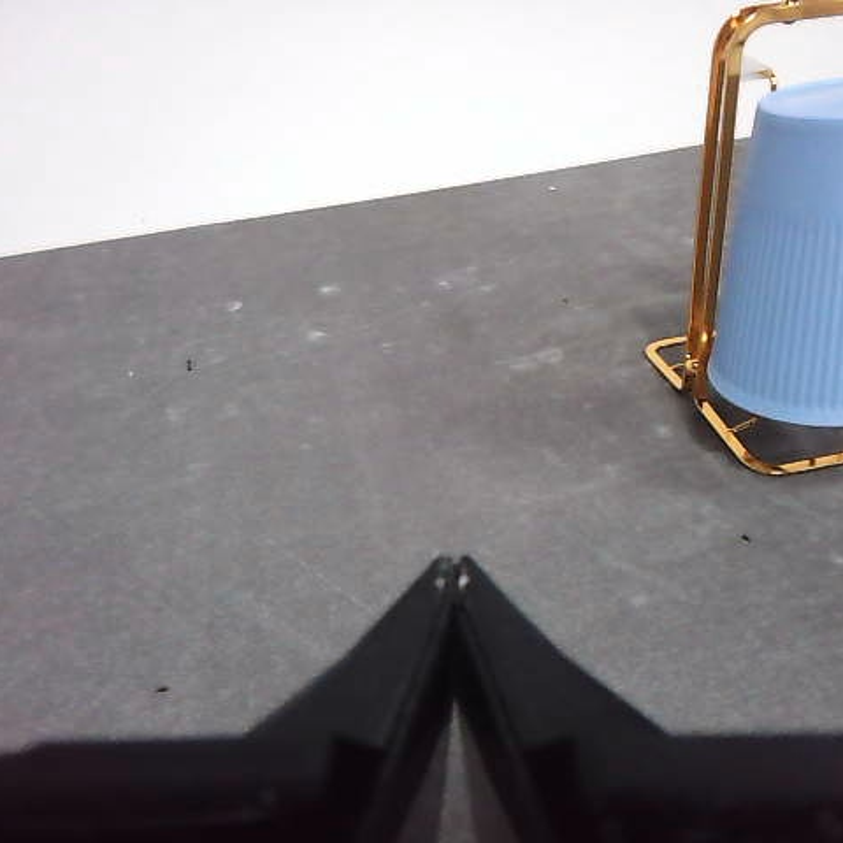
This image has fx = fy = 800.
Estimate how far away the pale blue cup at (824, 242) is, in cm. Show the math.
Physical size ≈ 12.0 cm
Opposite edges: (818, 425), (831, 80)
Apparent size = √((831 − 818)² + (425 − 80)²) = 345 px
Depth = focal length × physical size ÷ apparent size = 800 × 12.0 ÷ 345 = 27.8 cm
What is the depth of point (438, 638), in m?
0.107
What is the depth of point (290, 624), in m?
0.289
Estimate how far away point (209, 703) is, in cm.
26.3
